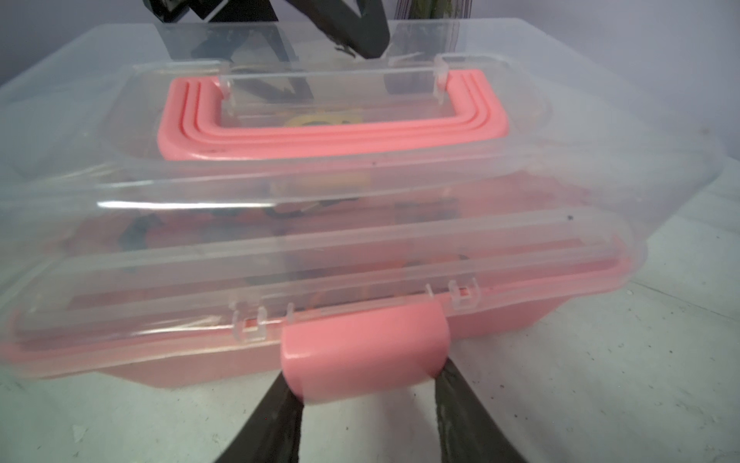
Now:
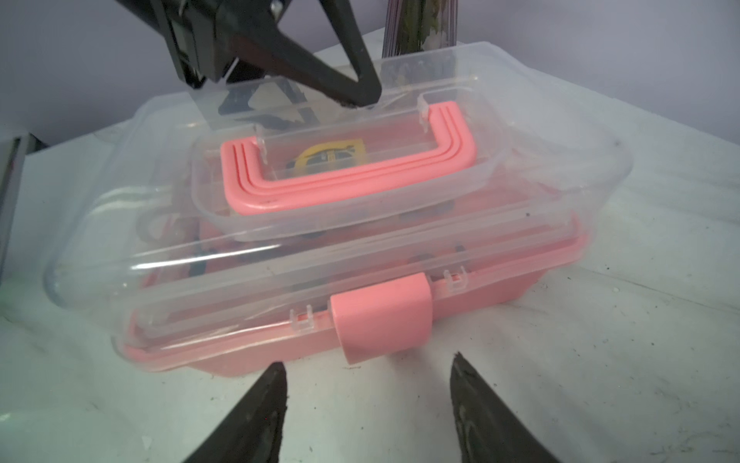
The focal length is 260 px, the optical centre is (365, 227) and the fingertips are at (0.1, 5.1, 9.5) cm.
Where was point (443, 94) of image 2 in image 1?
[466, 61]
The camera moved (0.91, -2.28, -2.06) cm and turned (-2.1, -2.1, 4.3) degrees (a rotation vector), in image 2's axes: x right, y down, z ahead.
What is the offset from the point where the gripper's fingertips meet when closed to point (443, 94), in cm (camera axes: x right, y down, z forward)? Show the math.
Match in image 1: (466, 61)
Lens distortion: small
With the camera's turn undone = (466, 61) rotated by (2.1, 2.1, -4.3) degrees = (466, 37)
Shift in y = 37 - 94 = -57 px
Pixels from centre = 37 - 227 = -190 px
Depth = (focal length * move down - pixels from centre * move ahead) / shift = (260 * (-2.28) - (-190) * (-2.06)) / (-57) = (-592.8 - 391.4) / (-57) = -984.2 / (-57) = 17.3 cm
Right of the camera: about 5.2 cm
Down from the camera: about -8.2 cm
From the fingertips = (right, down, depth) - fingertips = (5.2, -8.2, 17.3) - (0.1, 5.1, 9.5) = (5.1, -13.3, 7.8) cm
Is that point where the fingertips would close? no
